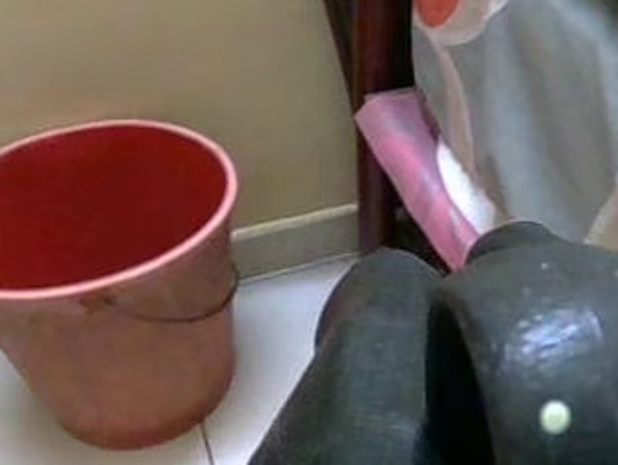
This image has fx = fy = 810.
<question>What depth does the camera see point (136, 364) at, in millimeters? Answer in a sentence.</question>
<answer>In camera coordinates, point (136, 364) has a depth of 826 mm.</answer>
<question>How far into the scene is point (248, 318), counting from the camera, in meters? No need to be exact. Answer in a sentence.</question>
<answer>Point (248, 318) appears at a camera distance of 1.06 m.</answer>
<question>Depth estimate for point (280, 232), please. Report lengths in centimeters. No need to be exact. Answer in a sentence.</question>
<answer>The depth of point (280, 232) is 107 cm.</answer>
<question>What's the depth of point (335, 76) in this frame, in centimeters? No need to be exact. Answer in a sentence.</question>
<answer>The range from the camera to point (335, 76) is 95 cm.</answer>
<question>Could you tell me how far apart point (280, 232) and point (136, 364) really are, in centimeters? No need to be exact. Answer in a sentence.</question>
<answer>The real-world distance between point (280, 232) and point (136, 364) is approximately 31 cm.</answer>
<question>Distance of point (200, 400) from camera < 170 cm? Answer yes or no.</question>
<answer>yes</answer>
